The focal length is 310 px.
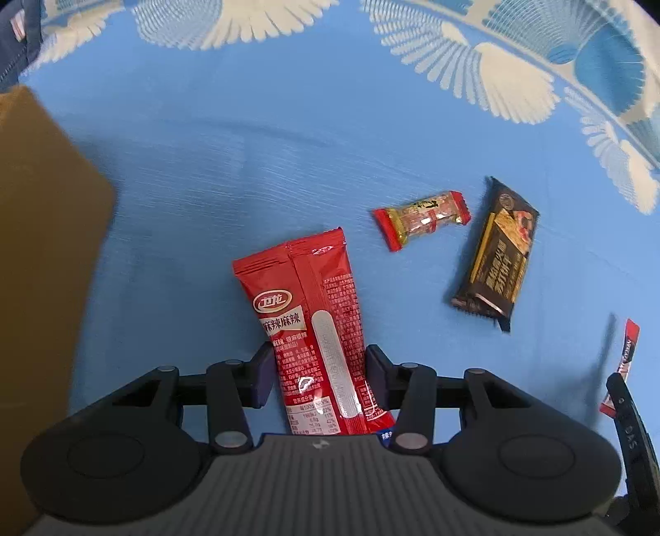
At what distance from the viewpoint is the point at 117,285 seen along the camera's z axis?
179 millimetres

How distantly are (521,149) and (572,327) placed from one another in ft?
0.586

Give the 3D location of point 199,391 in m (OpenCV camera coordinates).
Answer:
(-0.040, 0.037, 0.089)

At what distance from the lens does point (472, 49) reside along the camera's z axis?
0.839 ft

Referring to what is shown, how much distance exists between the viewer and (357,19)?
0.244 metres

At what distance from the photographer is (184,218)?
19.3 centimetres

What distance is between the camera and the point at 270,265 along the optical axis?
15.7 cm

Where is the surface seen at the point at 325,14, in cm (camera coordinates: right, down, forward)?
(0.2, -28.2, 24.1)

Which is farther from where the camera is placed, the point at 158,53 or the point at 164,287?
the point at 158,53

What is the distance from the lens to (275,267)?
156mm

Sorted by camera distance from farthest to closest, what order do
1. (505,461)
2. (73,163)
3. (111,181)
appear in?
(111,181) → (73,163) → (505,461)

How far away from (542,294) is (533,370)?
64 millimetres

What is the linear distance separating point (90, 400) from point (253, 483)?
0.198 metres

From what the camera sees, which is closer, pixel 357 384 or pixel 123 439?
pixel 123 439

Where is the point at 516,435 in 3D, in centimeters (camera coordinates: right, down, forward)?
(4.4, 3.7, 5.3)

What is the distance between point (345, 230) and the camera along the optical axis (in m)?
0.202

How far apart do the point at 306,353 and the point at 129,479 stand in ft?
0.363

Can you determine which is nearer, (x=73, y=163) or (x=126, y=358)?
(x=73, y=163)

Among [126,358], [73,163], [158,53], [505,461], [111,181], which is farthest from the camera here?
[158,53]

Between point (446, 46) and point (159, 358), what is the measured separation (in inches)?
15.88

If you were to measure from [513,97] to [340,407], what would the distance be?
354 mm

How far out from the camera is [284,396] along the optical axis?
148 millimetres

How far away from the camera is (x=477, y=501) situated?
0.038 metres
